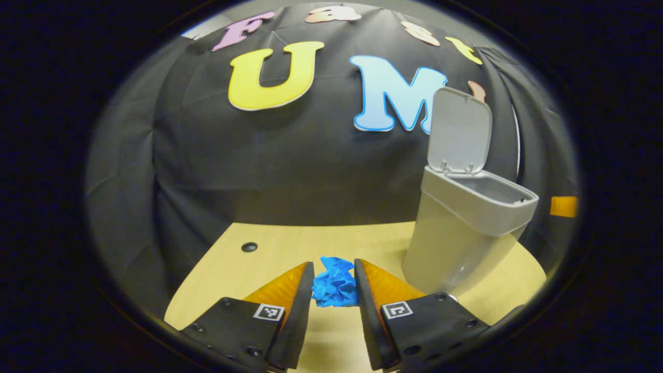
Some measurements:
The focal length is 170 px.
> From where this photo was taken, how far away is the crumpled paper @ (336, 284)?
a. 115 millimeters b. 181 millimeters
a.
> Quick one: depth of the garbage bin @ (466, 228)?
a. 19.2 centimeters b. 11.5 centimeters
a.
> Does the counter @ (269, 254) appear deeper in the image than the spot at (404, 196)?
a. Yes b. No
b.
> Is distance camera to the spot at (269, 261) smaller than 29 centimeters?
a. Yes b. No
b.
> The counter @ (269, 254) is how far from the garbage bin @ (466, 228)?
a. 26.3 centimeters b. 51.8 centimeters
b.
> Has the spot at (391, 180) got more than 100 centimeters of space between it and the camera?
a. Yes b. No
b.
